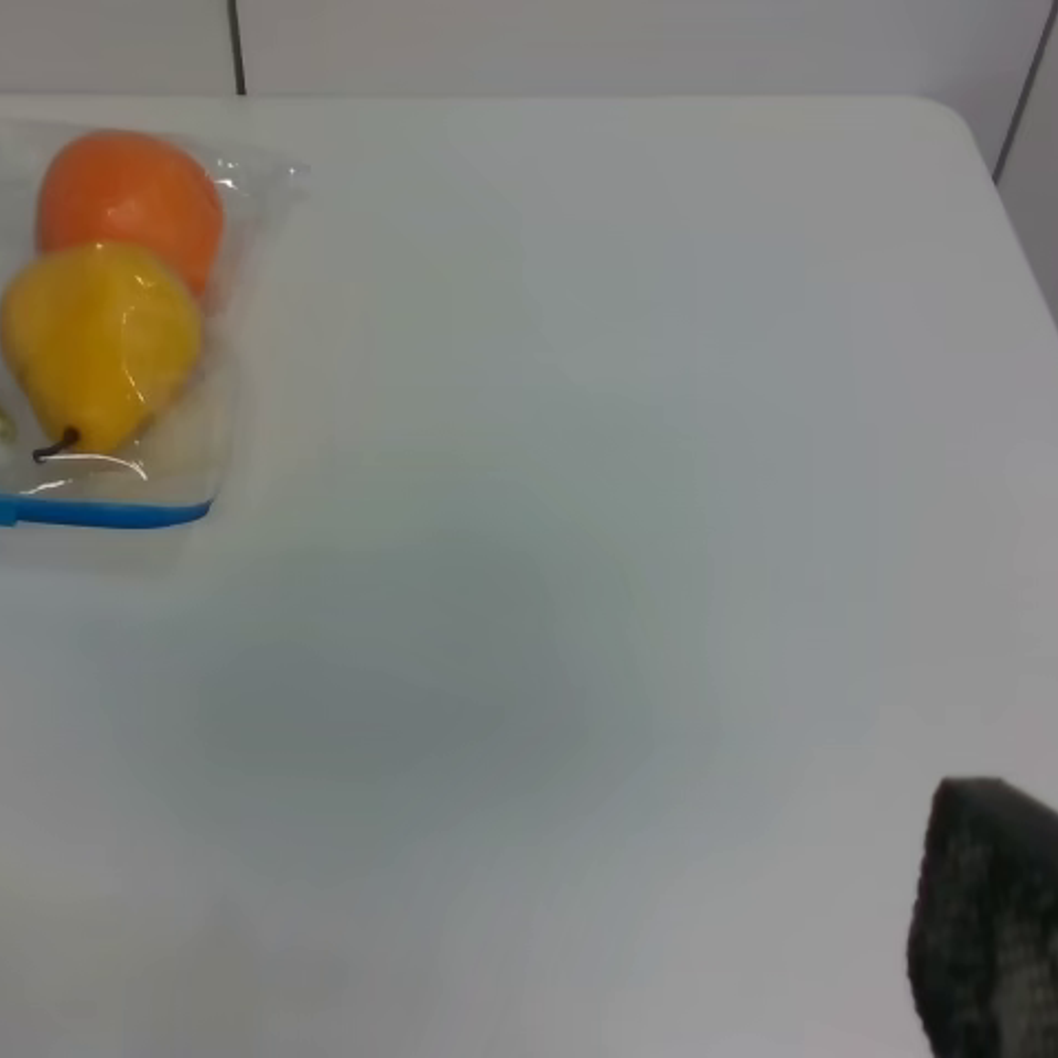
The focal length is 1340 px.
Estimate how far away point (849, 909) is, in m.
0.393
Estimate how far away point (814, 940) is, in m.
0.386
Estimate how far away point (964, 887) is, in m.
0.110
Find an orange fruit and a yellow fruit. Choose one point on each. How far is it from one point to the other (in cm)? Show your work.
Orange fruit: at (120, 186), depth ≈ 51.5 cm
Yellow fruit: at (100, 320), depth ≈ 47.5 cm
Difference across the image ≈ 5.7 cm
Depth difference = 51.5 - 47.5 = 4.0 cm
Straight-line distance = sqrt(difference across the image^2 + depth difference^2) = sqrt(5.7^2 + 4.0^2) = 7.0 cm
